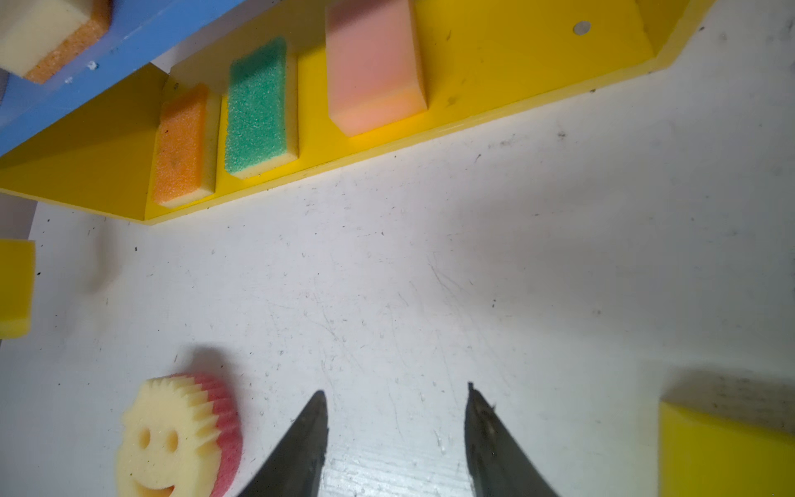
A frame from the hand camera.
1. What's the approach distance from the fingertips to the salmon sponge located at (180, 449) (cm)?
6.2
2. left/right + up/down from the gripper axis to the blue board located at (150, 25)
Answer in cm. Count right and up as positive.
-10.7, +11.3
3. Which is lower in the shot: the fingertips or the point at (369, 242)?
the fingertips
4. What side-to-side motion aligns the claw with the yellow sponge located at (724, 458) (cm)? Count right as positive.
+13.2
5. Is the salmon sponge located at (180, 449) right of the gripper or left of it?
left
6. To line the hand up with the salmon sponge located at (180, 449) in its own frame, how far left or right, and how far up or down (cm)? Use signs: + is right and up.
-16.1, -13.6
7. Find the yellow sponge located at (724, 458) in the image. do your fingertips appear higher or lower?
higher
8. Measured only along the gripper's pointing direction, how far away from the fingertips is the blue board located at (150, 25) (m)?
0.091
